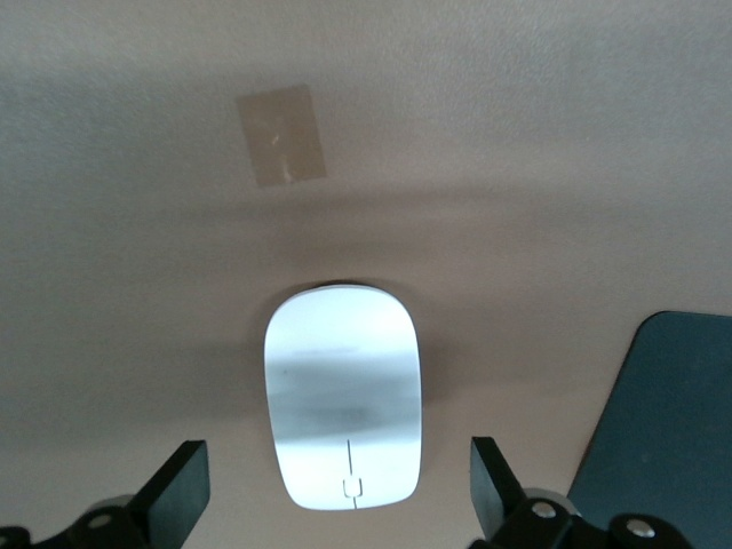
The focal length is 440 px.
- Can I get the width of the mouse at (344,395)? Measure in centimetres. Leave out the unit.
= 6.0
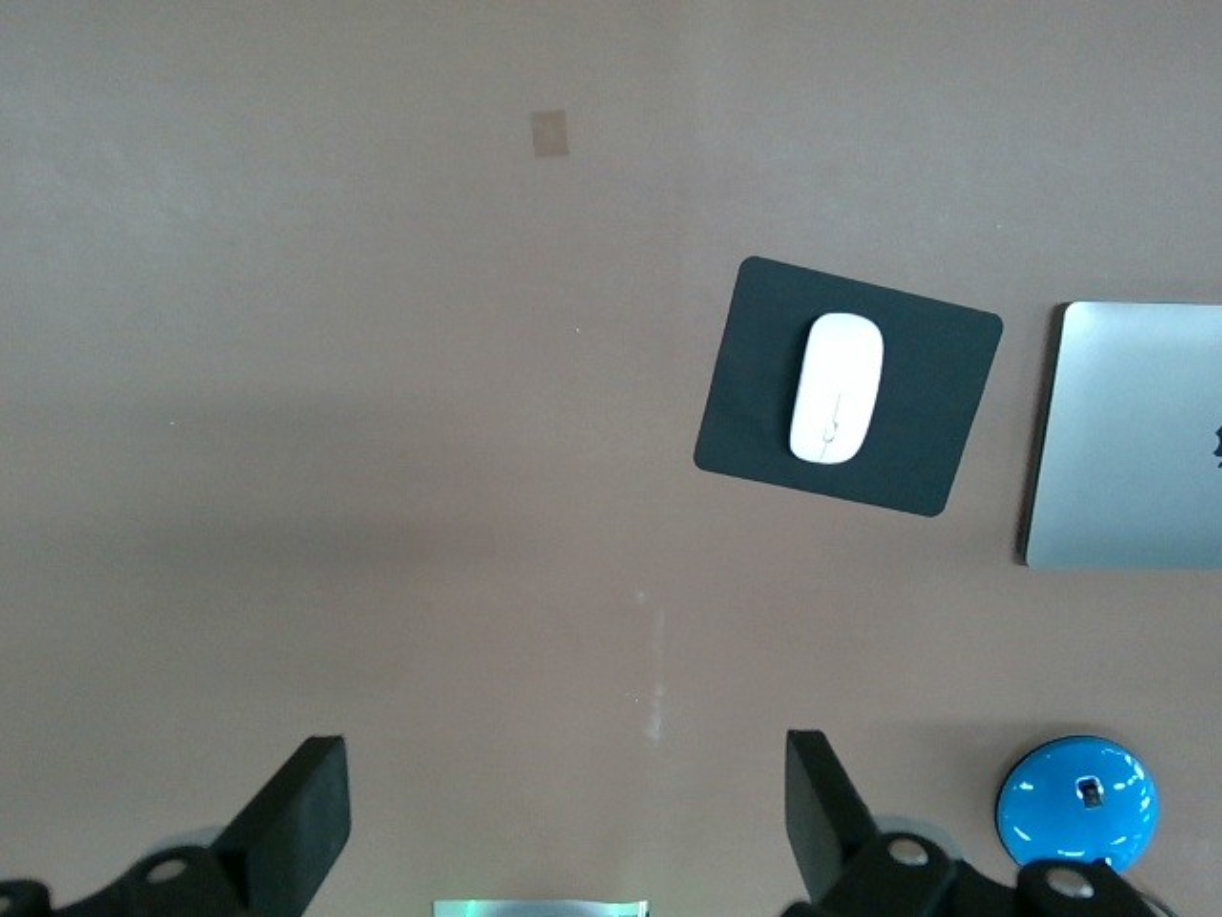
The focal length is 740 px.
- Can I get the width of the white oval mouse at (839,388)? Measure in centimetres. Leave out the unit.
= 5.7
